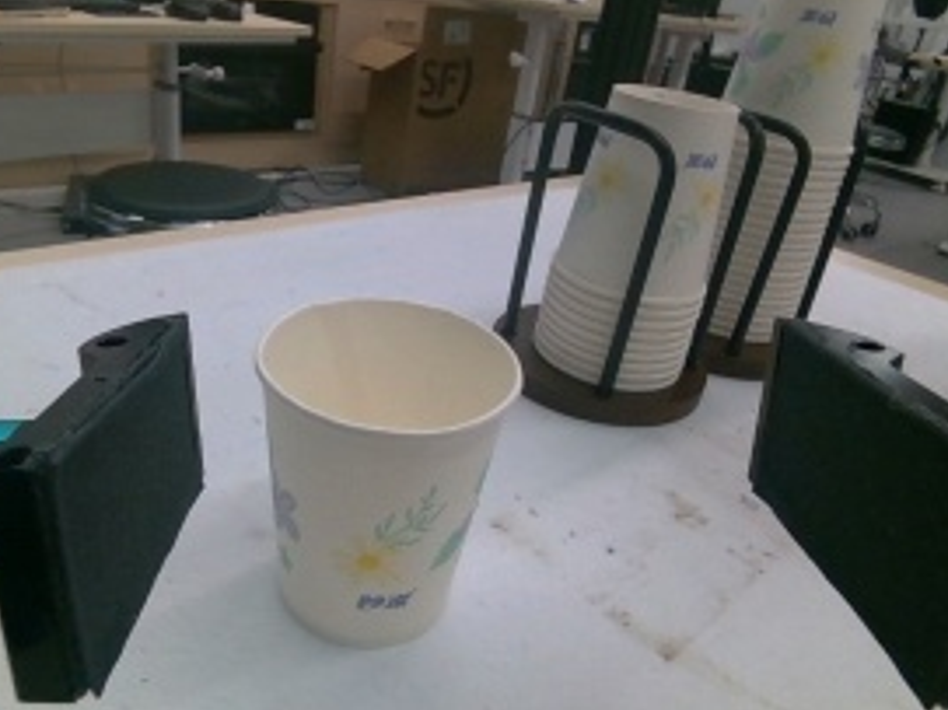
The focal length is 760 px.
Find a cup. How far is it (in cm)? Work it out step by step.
Location: (390, 379)
Endpoints: (388, 302), (388, 641)
Size in pixels = 641 - 302 = 339 px
Physical size ≈ 9.7 cm
Distance = focal length × physical size / size in pixels = 760 × 9.7 / 339 = 21.7 cm
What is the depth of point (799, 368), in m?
0.090
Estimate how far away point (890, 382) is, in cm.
7.7
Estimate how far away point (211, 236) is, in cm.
48.3
